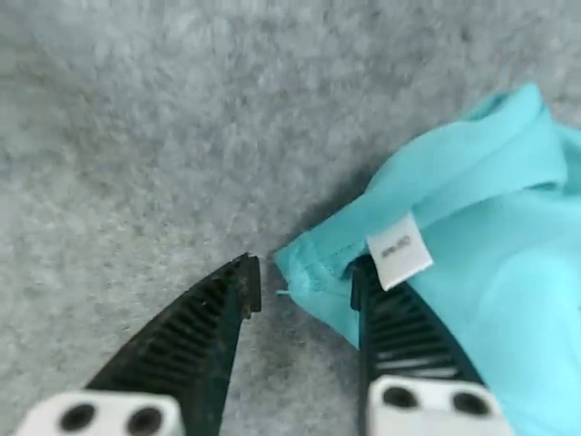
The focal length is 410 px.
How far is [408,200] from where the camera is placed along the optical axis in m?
0.109

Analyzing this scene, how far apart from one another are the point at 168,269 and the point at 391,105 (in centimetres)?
8.9

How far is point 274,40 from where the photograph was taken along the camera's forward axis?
11.9cm

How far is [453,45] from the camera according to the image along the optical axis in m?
0.124

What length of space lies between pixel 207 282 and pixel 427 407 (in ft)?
0.215

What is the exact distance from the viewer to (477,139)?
0.103 meters

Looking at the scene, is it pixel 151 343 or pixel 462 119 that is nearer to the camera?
pixel 151 343

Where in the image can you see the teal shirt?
(473,227)

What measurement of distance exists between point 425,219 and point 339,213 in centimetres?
2.4

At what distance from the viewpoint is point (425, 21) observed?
4.76 inches

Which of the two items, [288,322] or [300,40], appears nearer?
[300,40]

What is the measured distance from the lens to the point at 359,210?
0.379 ft

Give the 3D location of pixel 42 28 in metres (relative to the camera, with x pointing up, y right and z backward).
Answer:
(0.050, -0.067, -0.113)

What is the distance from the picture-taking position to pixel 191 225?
0.440 feet

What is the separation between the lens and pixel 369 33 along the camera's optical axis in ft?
0.397

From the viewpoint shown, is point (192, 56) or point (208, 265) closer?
point (192, 56)

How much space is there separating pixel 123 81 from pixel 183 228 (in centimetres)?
4.7

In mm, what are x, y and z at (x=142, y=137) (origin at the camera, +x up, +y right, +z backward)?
(23, -43, -124)
